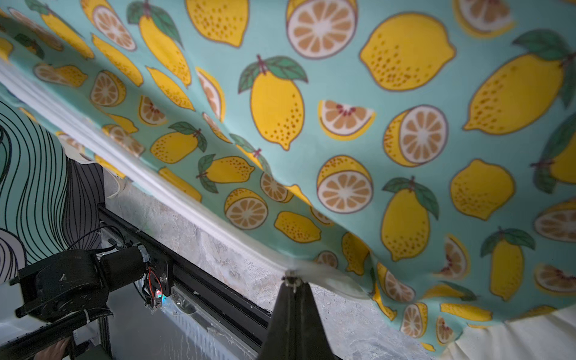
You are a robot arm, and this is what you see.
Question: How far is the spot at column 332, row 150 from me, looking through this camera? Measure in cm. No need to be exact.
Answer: 8 cm

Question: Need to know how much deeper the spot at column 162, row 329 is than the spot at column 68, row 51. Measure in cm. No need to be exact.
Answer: 32 cm

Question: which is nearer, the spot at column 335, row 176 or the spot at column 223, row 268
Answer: the spot at column 335, row 176

